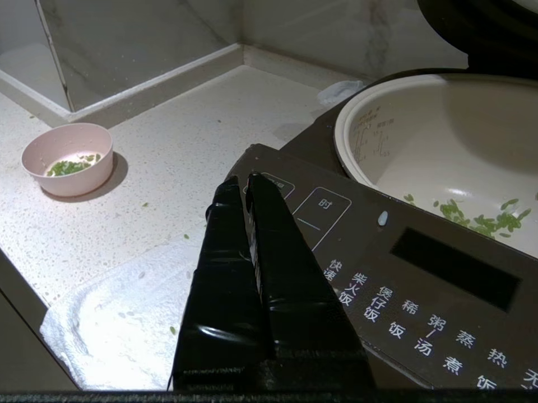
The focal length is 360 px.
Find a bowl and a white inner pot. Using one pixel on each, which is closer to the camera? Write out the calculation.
Bowl: pixel (75, 140), depth ~ 52.3 cm
White inner pot: pixel (464, 137), depth ~ 34.4 cm
Comparison: 34.4 < 52.3
Closer to the camera: white inner pot
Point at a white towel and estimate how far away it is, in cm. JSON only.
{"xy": [105, 331], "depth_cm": 32.9}
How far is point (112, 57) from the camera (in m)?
0.558
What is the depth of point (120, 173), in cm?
50.9
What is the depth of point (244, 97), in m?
0.666
